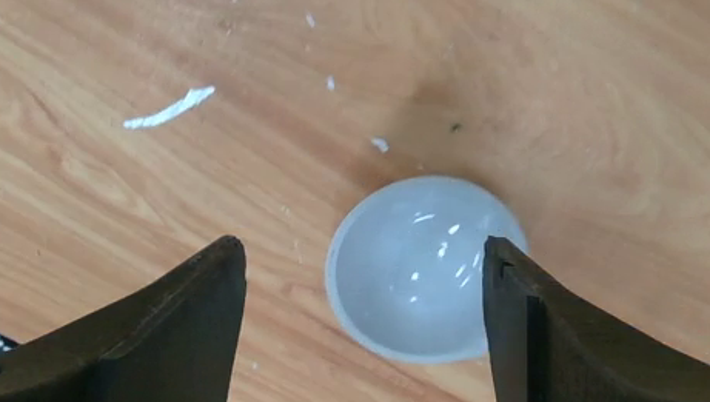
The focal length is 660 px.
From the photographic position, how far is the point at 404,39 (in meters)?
0.212

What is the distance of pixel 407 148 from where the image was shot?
8.80 inches

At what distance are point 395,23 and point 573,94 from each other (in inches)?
2.50

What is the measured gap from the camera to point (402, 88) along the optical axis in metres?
0.217

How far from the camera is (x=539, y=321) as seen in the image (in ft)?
0.311

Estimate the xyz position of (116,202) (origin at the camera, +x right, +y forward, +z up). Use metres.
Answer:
(-0.083, 0.237, 0.000)

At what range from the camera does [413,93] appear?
21.7 cm

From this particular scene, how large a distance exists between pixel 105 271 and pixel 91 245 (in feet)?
0.036

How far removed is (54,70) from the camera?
0.223 meters

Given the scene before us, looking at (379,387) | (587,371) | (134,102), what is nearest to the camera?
(587,371)

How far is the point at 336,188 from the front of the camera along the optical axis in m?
0.230

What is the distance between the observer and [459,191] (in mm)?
204

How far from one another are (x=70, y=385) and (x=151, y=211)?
0.565 feet

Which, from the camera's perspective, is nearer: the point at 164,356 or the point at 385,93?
the point at 164,356

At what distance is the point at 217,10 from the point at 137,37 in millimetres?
28

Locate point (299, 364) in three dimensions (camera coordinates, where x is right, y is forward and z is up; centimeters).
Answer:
(-2.0, 25.3, -6.1)

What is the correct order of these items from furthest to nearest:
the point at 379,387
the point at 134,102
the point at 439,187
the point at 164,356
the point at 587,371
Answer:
the point at 379,387 > the point at 134,102 > the point at 439,187 > the point at 164,356 > the point at 587,371

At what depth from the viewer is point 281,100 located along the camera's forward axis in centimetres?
22.1

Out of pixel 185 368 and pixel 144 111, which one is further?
pixel 144 111

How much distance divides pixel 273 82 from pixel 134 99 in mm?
47

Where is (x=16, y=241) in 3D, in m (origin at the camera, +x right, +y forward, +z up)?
(-0.121, 0.244, -0.014)

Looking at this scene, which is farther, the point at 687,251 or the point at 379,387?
the point at 379,387

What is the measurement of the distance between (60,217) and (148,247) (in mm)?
32
